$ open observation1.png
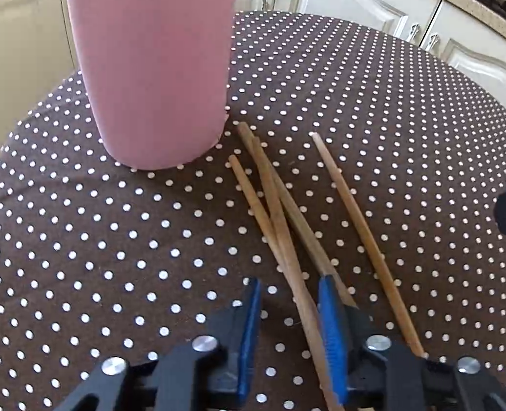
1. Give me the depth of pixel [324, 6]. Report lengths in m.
0.629 m.
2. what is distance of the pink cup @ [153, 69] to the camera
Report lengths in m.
0.116 m.
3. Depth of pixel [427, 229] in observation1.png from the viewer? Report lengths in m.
0.157 m.
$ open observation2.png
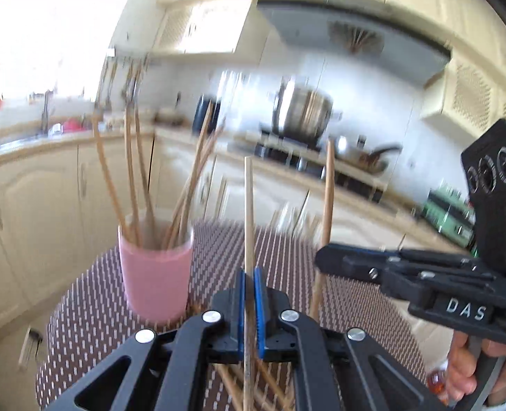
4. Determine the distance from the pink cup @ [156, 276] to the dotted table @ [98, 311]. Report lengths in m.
0.111 m.
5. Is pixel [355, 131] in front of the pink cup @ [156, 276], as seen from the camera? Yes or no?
No.
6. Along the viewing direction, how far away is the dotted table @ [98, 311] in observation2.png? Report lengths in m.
0.185 m.
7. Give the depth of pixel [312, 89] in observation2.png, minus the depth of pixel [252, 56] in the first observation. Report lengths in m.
0.643 m.
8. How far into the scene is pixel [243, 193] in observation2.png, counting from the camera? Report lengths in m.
0.891 m.
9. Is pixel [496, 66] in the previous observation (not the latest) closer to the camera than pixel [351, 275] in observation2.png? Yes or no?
No.
